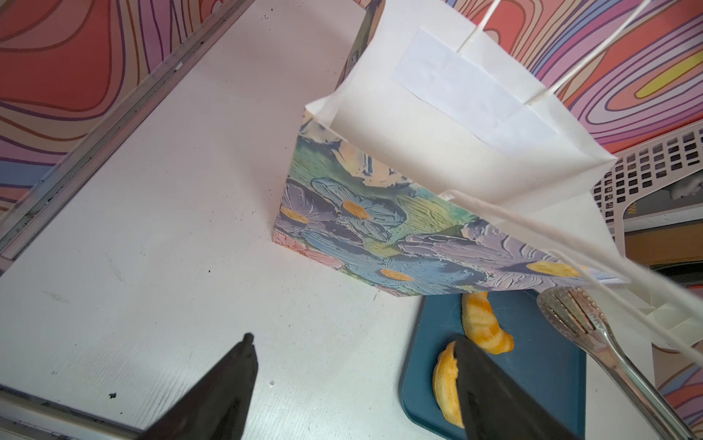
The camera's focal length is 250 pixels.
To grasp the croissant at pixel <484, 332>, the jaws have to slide right.
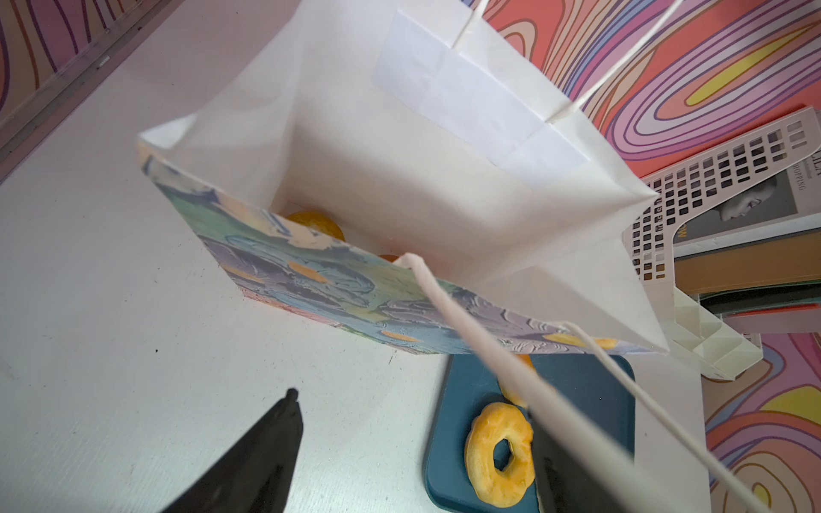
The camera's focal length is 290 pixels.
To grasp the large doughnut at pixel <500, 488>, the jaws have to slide right.
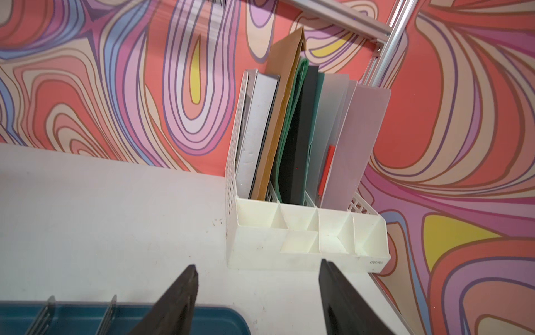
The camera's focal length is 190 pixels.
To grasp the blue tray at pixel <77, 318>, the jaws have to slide left.
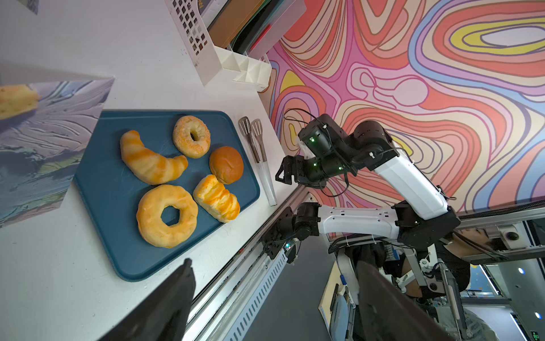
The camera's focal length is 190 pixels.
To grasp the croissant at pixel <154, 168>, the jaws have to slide left.
